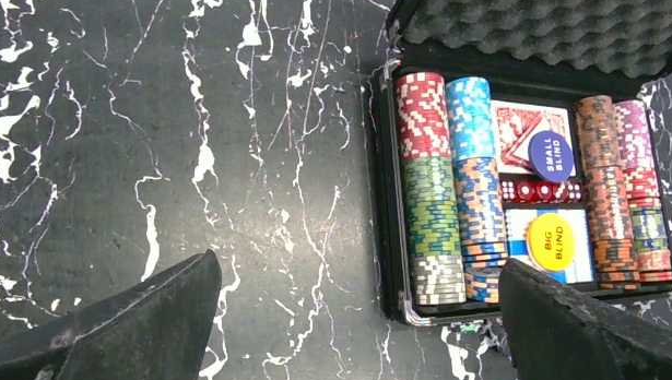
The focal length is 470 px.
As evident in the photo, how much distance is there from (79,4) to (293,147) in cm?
17.5

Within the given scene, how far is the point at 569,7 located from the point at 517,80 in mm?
69

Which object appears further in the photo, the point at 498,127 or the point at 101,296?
the point at 498,127

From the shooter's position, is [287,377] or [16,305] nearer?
[16,305]

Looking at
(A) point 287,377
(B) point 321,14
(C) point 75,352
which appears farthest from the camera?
(B) point 321,14

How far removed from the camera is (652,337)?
7.8 cm

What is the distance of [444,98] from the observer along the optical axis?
368 millimetres

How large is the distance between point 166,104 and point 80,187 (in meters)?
0.080

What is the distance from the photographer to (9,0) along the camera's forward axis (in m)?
0.324

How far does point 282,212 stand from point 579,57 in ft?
1.002

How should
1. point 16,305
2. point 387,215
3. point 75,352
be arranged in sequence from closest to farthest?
point 75,352 → point 16,305 → point 387,215

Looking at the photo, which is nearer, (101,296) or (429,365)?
(101,296)

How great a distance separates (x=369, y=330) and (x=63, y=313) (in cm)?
20.4

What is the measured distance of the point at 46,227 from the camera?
30.1cm

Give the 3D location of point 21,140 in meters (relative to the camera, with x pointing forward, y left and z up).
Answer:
(0.308, 0.197, 0.031)

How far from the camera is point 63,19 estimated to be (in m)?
0.332

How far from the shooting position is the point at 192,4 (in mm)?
365

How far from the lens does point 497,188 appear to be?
14.37 inches

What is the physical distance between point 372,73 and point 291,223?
5.83 inches

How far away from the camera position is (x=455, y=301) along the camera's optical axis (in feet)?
1.081

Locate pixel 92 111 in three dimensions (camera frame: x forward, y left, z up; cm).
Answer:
(32.5, 16.2, 5.2)

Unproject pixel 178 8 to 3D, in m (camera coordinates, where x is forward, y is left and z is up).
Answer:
(0.361, 0.116, 0.134)

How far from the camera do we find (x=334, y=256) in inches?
14.12
